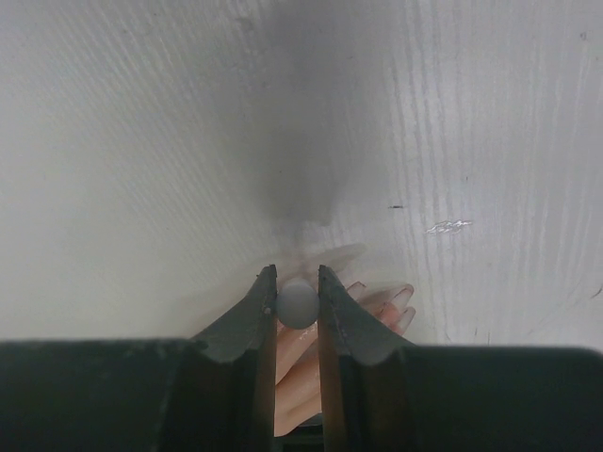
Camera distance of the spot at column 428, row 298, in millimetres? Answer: That's 179mm.
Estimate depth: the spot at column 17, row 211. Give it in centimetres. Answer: It's 16.6cm away.
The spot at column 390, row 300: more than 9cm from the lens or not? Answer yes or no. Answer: Yes.
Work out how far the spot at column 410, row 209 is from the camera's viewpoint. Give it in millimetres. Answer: Roughly 145mm from the viewpoint.
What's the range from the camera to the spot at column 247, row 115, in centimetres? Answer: The camera is 12.6cm from the spot at column 247, row 115.
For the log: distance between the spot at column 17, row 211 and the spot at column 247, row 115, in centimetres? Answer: ~12.2cm
